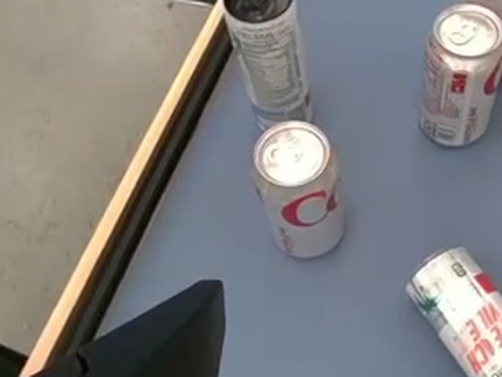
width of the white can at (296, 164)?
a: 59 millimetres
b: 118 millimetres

a: 59 millimetres

